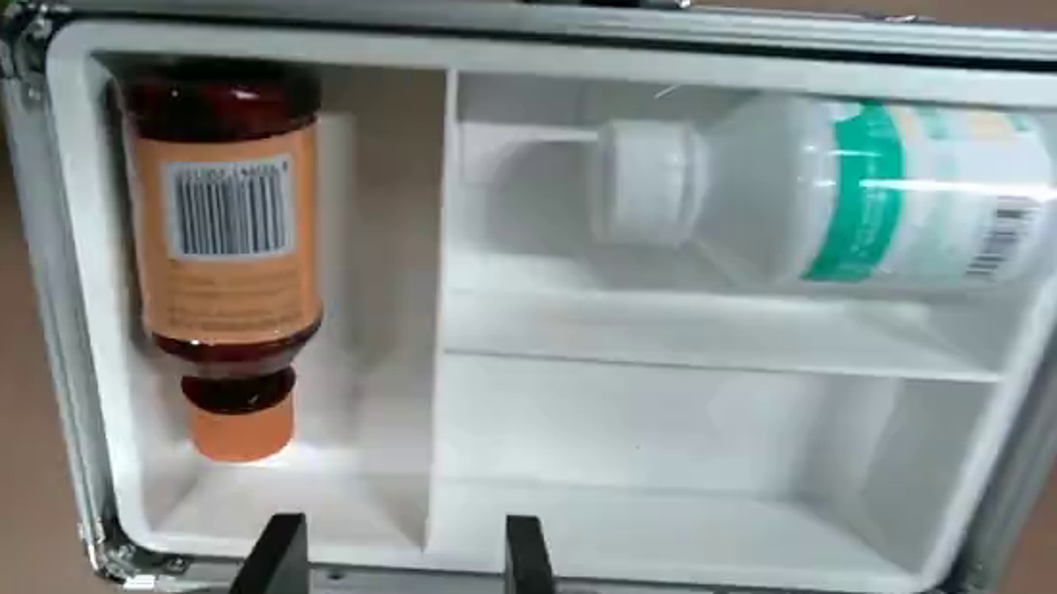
(1) From the camera's angle, does the brown bottle near 220,131 head right if it's pushed away from the white bottle near 796,189?
Solution: No.
(2) In the camera's image, would moving the white bottle near 796,189 straight to the left head it toward the brown bottle near 220,131?
Solution: Yes.
